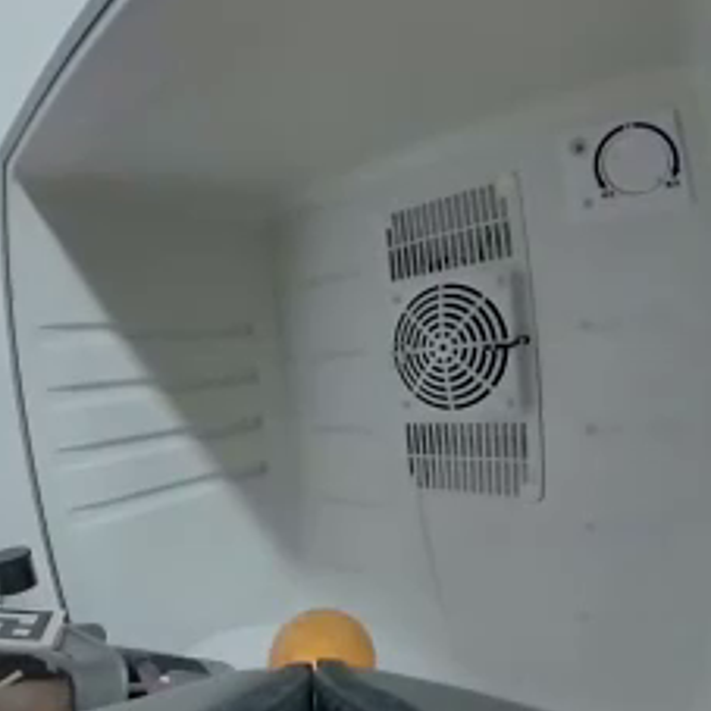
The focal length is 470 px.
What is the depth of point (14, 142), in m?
0.228
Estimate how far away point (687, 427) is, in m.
0.205
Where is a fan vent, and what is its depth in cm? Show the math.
Position in the image: (458, 342)
Opposite edges: (407, 303), (494, 389)
Span in pixels = sqrt((494 - 407)^2 + (389 - 303)^2) = 122 px
Actual span ≈ 7.8 cm
Distance from the camera = focal length * actual span / span in pixels = 470 * 7.8 / 122 = 30.0 cm
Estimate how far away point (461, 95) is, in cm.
21.7
